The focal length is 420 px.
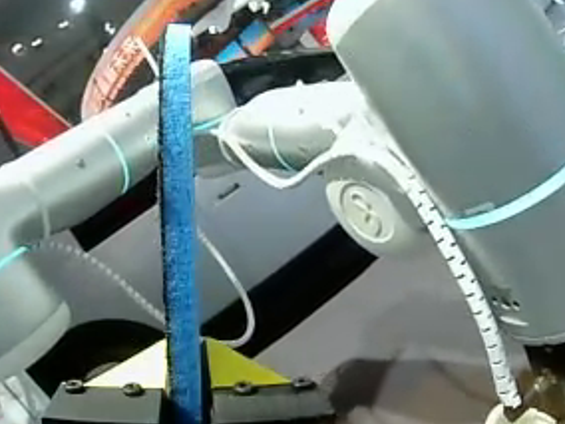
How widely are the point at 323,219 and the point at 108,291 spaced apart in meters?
1.474

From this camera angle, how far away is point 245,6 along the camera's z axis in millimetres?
7032

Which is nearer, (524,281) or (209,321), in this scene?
(524,281)

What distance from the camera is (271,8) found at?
282.75 inches

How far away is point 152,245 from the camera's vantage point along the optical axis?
2579 millimetres

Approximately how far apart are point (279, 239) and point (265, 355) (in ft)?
5.886

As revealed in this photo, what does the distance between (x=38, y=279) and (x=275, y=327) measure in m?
2.544

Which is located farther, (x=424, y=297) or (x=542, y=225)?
(x=424, y=297)

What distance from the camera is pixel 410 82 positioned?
0.153 meters

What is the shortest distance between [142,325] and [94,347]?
13.71 inches

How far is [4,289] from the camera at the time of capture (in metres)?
0.318

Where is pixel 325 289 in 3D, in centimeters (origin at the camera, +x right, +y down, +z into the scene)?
(30.2, 52.4, 285.3)

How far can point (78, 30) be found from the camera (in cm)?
600.0

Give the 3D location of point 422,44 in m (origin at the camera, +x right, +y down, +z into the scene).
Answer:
(0.054, -0.059, 0.141)

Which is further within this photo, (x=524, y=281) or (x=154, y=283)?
(x=154, y=283)

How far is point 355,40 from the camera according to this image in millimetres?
162

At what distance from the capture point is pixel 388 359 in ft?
2.196

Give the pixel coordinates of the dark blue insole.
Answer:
(186, 331)
